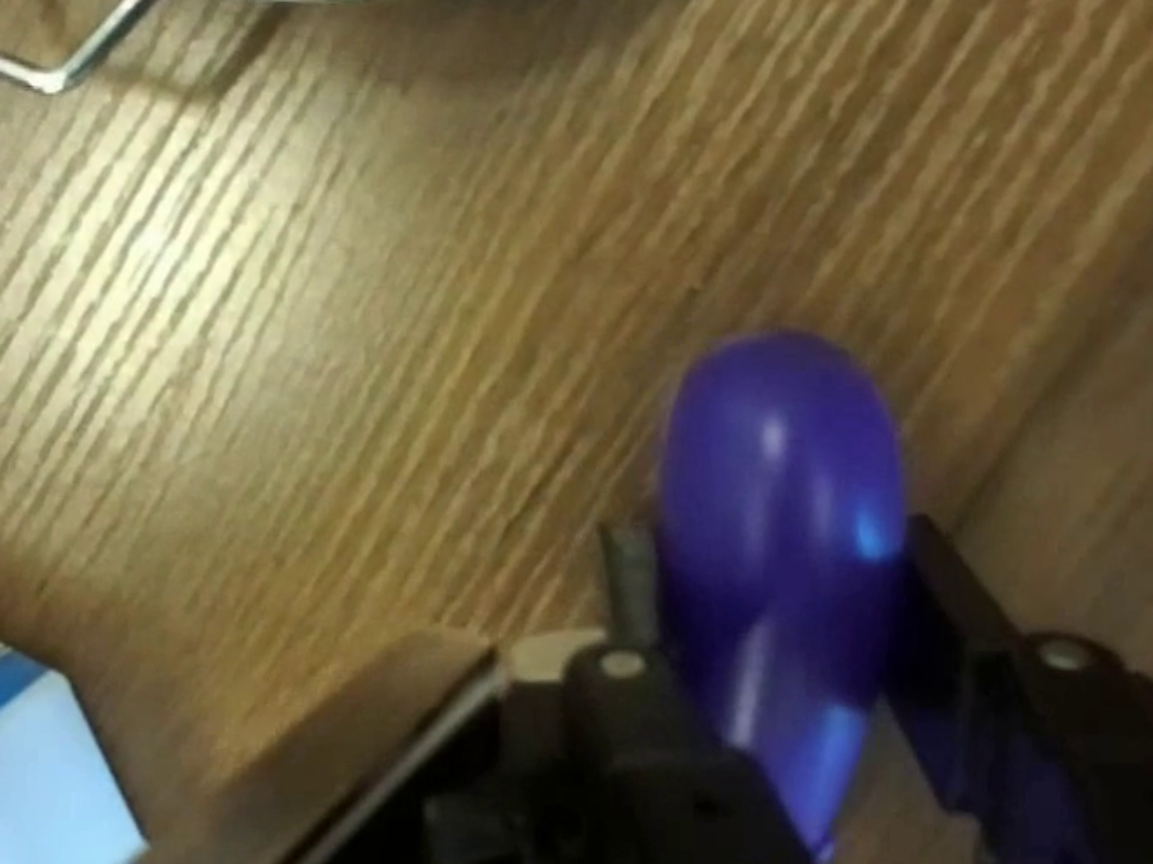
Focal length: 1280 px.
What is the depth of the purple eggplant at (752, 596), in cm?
15.0
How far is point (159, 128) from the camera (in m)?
0.176
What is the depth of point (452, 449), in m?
0.181
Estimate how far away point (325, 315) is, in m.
0.179
